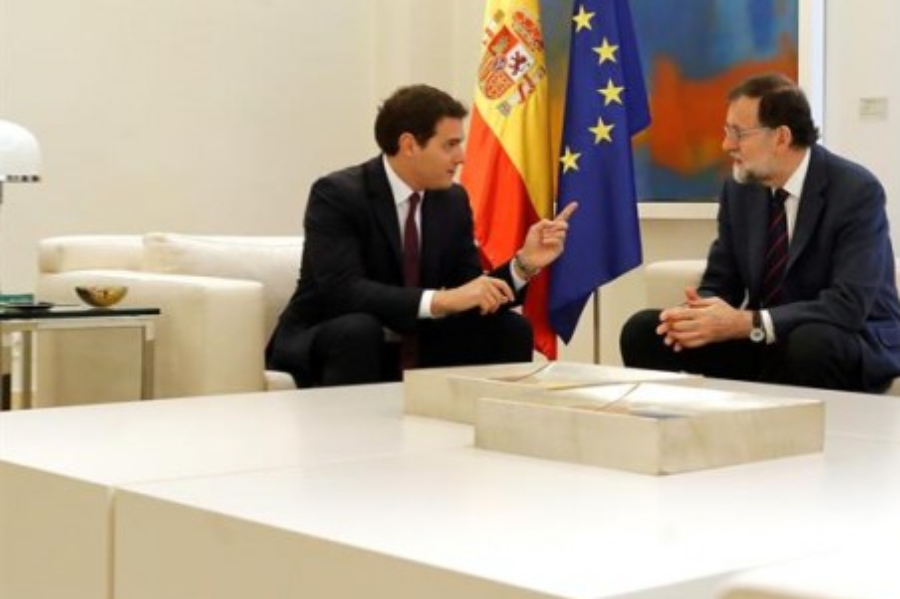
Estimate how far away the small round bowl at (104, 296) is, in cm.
425.0
